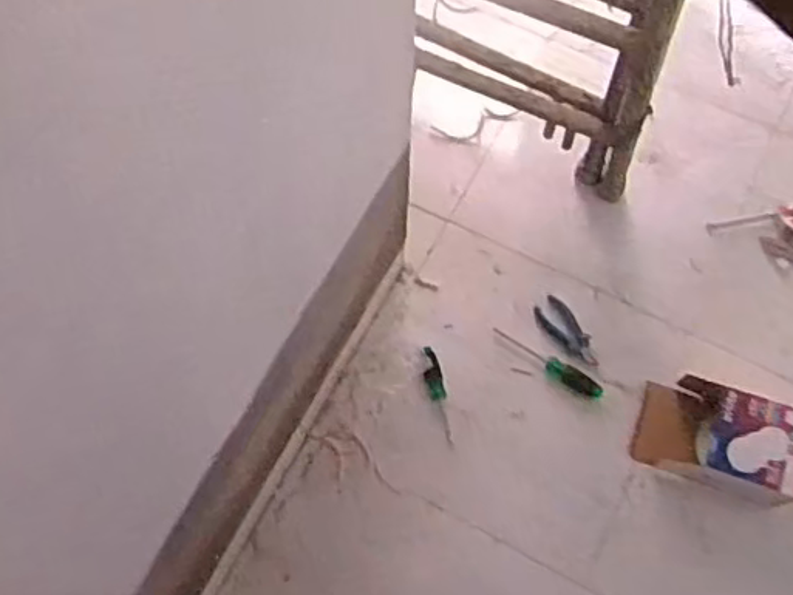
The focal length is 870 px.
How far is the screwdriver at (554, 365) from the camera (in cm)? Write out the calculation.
Opposite edges: (497, 335), (604, 389)
Physical size parallel to the image plane ≈ 24.3 cm
Apparent size = √((604 - 497)² + (389 - 335)²) = 120 px
Depth = focal length · physical size / apparent size = 870 · 24.3 / 120 = 176.2 cm
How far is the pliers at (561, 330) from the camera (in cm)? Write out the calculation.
Opposite edges: (535, 304), (595, 366)
Physical size parallel to the image plane ≈ 18.3 cm
Apparent size = √((595 - 535)² + (366 - 304)²) = 86 px
Depth = focal length · physical size / apparent size = 870 · 18.3 / 86 = 185.1 cm
